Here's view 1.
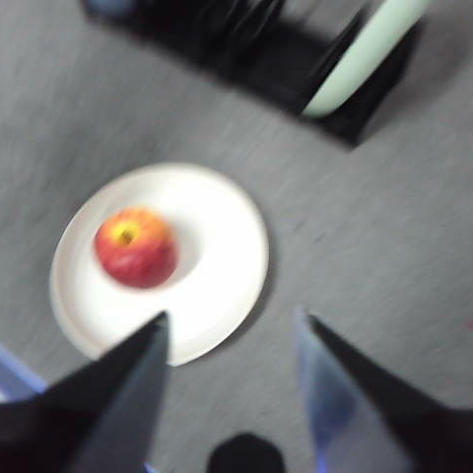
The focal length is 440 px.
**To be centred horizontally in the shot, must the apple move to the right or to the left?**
right

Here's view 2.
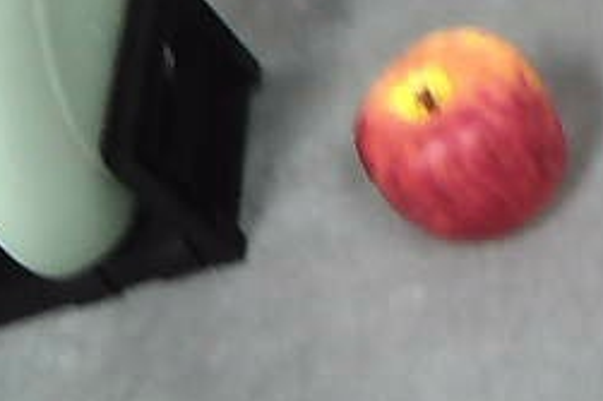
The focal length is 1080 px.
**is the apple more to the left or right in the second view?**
right

